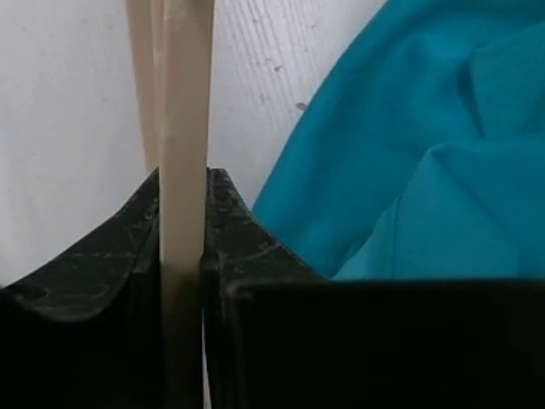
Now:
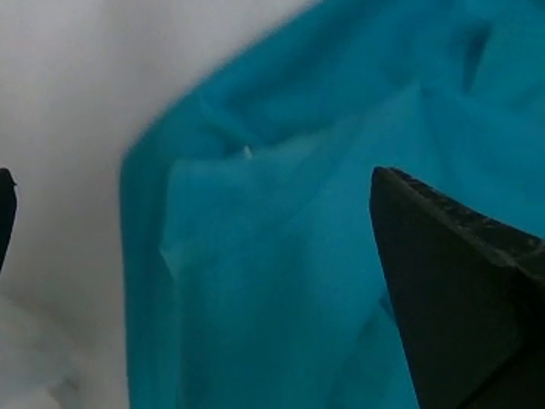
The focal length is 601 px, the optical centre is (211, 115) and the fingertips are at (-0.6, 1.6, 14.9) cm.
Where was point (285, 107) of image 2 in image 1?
[326, 228]
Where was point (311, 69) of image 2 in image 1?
[329, 180]
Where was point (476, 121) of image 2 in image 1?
[504, 159]
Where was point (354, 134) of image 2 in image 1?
[395, 228]
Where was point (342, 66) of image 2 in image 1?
[355, 163]
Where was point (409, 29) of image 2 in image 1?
[397, 100]
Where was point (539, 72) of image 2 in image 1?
[537, 80]
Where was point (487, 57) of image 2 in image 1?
[480, 91]
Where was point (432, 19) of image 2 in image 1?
[412, 80]
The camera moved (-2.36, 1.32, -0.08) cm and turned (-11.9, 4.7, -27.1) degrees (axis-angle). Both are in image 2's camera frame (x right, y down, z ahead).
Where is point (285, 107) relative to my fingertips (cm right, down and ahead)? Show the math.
Match in image 1: (326, 228)
Lens distortion: small
With the camera's turn undone = (326, 228) rotated by (11.9, -4.7, 27.1) degrees = (242, 133)
Shift in x = 242 − 285 = -43 px
Pixels from centre = 242 − 211 = 31 px
Depth = (focal length × move right − pixels from centre × move ahead) / shift = (601 × (-2.36) − 31 × (-0.08)) / (-43) = (-1418.36 − (-2.48)) / (-43) = -1415.88 / (-43) = 32.9 cm
Right of the camera = (x − centre x) × depth / focal length = (285 − 211) × 32.9 / 601 = 4.1 cm
Down from the camera = (y − centre y) × depth / focal length = (107 − 115) × 32.9 / 601 = -0.4 cm
Offset = (right, down, depth) − fingertips = (4.1, -0.4, 32.9) − (-0.6, 1.6, 14.9) = (4.7, -2.0, 18.0) cm
Would the fingertips close on that exact spot? no
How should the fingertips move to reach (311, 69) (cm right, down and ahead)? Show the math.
Match in image 1: (329, 180)
Lens distortion: small
With the camera's turn undone = (329, 180) rotated by (11.9, -4.7, 27.1) degrees = (266, 94)
Shift in x = 266 − 311 = -45 px
Pixels from centre = 266 − 211 = 55 px
Depth = (focal length × move right − pixels from centre × move ahead) / shift = (601 × (-2.36) − 55 × (-0.08)) / (-45) = (-1418.36 − (-4.4)) / (-45) = -1413.96 / (-45) = 31.4 cm
Right of the camera = (x − centre x) × depth / focal length = (311 − 211) × 31.4 / 601 = 5.2 cm
Down from the camera = (y − centre y) × depth / focal length = (69 − 115) × 31.4 / 601 = -2.4 cm
Offset = (right, down, depth) − fingertips = (5.2, -2.4, 31.4) − (-0.6, 1.6, 14.9) = (5.8, -4.0, 16.5) cm
Would the fingertips close on that exact spot? no
